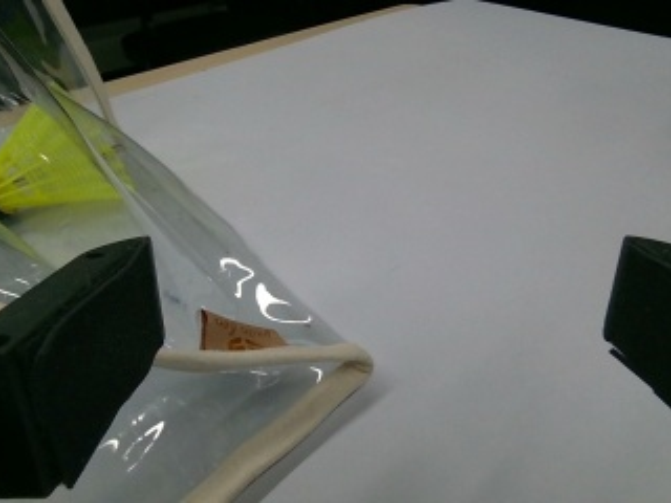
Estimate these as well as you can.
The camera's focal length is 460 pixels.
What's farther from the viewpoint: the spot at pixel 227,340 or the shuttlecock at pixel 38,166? That's the shuttlecock at pixel 38,166.
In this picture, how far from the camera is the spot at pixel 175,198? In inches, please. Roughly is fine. Approximately 10 in.
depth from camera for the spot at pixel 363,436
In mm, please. About 145 mm from the camera.
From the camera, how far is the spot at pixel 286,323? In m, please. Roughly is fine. Roughly 0.18 m from the viewpoint.
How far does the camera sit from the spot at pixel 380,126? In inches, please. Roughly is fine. 12 in from the camera.
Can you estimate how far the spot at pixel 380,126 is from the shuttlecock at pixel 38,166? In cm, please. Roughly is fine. They're about 20 cm apart.
